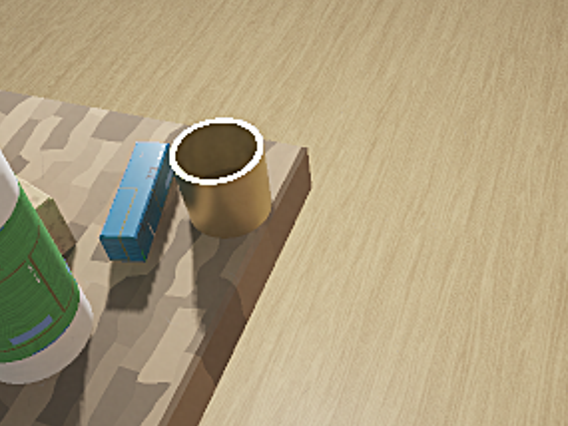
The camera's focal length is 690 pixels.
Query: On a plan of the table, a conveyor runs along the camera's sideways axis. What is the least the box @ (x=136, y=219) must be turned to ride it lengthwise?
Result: about 82°
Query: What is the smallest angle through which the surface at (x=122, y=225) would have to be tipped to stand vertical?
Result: about 89°
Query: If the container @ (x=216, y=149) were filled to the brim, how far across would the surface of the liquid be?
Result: about 3.2 centimeters
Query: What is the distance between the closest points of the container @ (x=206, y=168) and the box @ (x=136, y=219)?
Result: about 1.0 centimeters
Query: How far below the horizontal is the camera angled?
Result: about 48°
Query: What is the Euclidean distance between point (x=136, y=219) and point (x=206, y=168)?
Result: about 3.9 centimeters
